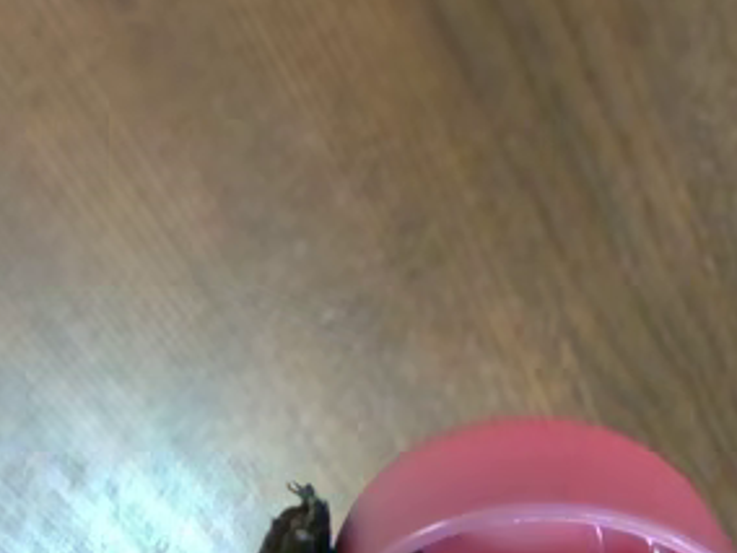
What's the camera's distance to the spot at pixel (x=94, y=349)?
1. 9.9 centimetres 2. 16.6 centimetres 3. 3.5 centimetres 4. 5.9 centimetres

2.

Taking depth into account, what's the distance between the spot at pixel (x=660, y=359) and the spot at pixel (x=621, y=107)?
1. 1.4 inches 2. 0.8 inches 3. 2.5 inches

3.

